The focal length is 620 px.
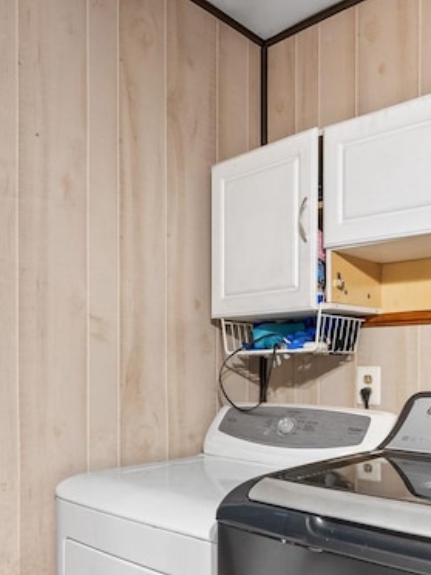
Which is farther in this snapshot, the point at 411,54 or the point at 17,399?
the point at 411,54

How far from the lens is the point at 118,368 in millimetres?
1869

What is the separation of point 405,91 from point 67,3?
3.36ft

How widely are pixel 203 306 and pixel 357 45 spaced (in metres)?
1.01

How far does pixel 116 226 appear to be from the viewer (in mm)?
1917

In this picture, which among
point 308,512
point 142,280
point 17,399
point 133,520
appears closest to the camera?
point 308,512

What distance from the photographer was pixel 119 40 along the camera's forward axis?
199 centimetres

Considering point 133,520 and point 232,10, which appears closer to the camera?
point 133,520

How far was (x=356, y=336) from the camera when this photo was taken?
79.2 inches

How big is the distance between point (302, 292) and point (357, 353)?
375 millimetres

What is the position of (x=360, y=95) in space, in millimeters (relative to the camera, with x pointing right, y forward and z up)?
(488, 2125, 627)

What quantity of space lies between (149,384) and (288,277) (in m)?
0.54

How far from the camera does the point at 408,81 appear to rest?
6.54 feet

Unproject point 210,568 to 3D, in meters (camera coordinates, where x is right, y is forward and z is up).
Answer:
(-0.01, 1.16, -0.55)

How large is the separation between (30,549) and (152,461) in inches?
17.3

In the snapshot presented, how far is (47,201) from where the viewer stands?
1766mm

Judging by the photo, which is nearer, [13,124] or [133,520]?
[133,520]

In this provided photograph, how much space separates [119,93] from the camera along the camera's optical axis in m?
1.97

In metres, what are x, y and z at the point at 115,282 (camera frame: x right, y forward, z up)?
(-0.29, 1.90, 0.01)

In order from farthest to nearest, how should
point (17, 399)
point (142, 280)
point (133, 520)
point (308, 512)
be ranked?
1. point (142, 280)
2. point (17, 399)
3. point (133, 520)
4. point (308, 512)

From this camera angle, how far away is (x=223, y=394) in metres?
2.19

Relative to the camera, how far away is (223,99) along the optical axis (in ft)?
7.58

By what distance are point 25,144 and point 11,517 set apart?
0.97 metres
